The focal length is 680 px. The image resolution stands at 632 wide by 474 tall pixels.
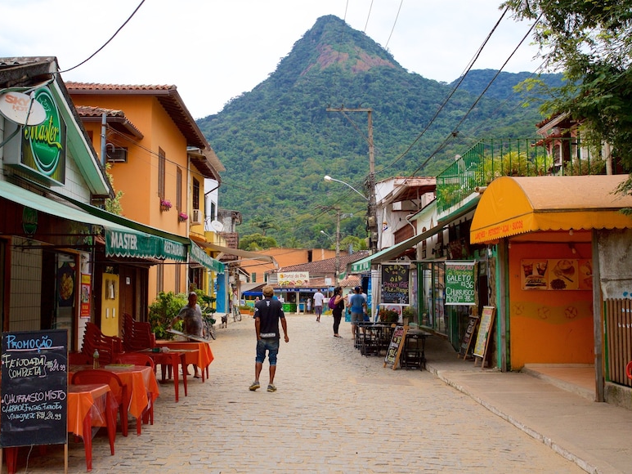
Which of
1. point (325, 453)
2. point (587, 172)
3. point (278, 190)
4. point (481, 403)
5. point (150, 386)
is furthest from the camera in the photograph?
point (278, 190)

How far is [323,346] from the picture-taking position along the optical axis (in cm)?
2165

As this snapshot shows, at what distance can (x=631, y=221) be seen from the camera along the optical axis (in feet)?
31.0

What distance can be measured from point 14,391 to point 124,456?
56.9 inches

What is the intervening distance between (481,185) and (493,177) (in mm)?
728

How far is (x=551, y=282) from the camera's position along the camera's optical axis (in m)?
13.4

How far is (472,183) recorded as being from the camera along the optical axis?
16279 mm

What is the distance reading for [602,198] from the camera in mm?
9884

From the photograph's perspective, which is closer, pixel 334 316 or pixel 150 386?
pixel 150 386

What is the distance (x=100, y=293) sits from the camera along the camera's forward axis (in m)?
16.5

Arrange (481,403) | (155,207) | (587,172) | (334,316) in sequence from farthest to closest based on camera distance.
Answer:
(334,316)
(155,207)
(587,172)
(481,403)

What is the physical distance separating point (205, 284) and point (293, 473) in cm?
2910

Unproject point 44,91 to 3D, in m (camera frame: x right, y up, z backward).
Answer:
(-4.13, 2.21, -10.13)

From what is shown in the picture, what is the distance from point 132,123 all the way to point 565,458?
1619 cm

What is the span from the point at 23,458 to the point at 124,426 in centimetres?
140

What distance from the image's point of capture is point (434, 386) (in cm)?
1270

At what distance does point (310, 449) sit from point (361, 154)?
2164 inches

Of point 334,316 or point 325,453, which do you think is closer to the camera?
point 325,453

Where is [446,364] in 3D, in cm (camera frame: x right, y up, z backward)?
(290, -283, -1523)

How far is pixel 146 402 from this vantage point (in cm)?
821

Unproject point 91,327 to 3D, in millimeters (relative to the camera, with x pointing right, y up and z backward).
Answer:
(-3621, -1460, -10796)

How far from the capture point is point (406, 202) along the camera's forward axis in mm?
30485

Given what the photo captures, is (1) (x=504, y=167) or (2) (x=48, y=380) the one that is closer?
(2) (x=48, y=380)
